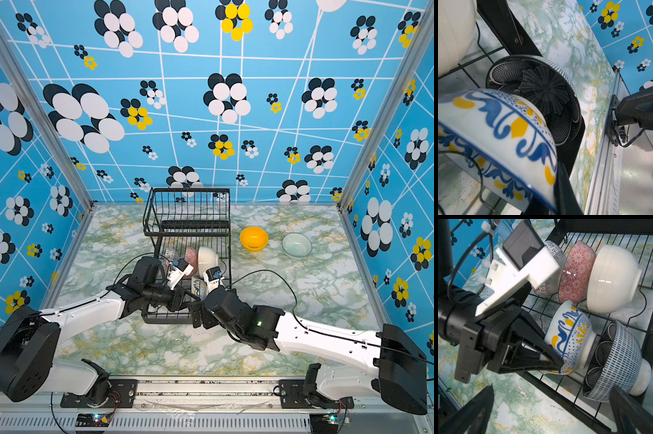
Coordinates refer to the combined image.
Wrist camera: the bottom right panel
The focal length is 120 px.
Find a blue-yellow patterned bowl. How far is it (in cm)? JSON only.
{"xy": [570, 334], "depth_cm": 15.4}
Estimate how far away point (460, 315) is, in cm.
12.9
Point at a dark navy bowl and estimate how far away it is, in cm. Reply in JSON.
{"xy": [617, 360], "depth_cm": 13.5}
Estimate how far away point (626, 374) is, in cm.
13.5
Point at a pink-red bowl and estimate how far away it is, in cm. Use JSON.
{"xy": [576, 273], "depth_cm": 20.6}
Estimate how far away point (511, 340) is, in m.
0.135
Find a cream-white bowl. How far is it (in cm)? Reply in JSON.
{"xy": [613, 278], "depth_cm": 18.3}
